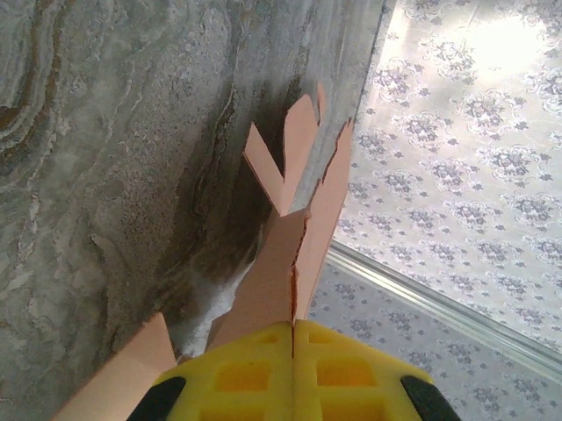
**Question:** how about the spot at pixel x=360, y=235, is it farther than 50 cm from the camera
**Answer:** yes

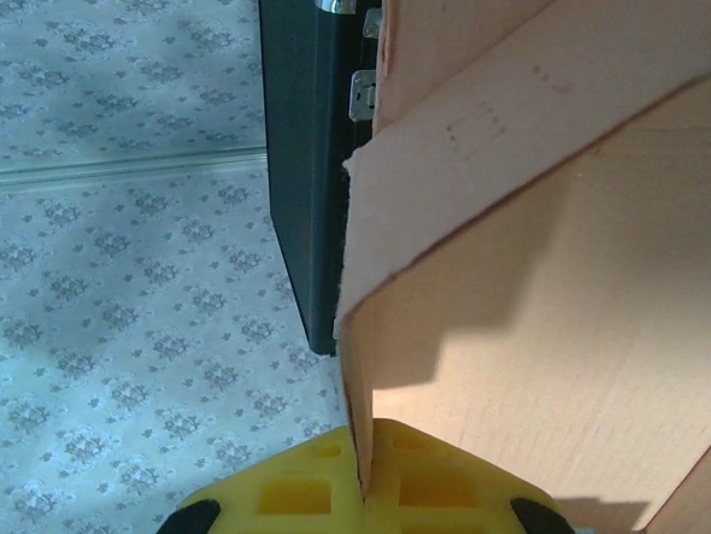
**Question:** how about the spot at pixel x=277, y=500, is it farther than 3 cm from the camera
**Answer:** yes

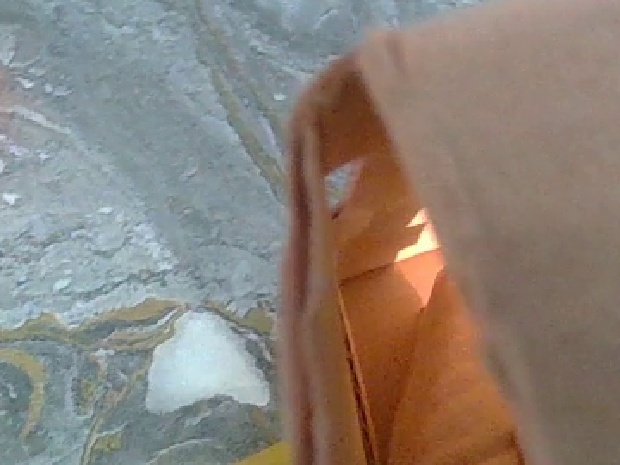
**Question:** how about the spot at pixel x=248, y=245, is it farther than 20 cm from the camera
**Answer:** no

